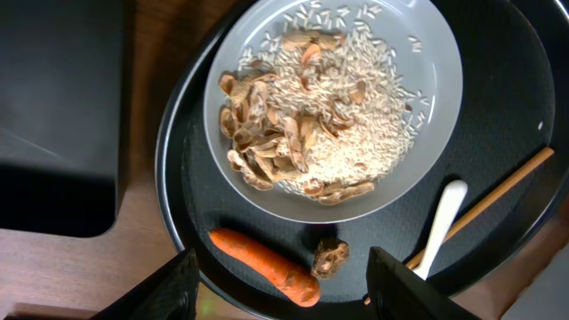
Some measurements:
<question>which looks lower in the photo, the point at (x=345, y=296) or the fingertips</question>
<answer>The point at (x=345, y=296).</answer>
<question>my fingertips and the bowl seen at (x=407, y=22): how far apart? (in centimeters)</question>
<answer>Roughly 18.3cm.</answer>
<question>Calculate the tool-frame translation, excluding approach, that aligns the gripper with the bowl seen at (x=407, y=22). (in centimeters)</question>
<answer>8.4cm to the right, 7.1cm up.</answer>
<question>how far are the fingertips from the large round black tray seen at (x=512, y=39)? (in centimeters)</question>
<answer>Roughly 24.4cm.</answer>
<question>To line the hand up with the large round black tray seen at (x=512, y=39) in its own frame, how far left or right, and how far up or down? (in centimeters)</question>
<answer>17.2cm to the right, 5.9cm up.</answer>
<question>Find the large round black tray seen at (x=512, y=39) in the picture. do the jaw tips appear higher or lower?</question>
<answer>Lower.</answer>
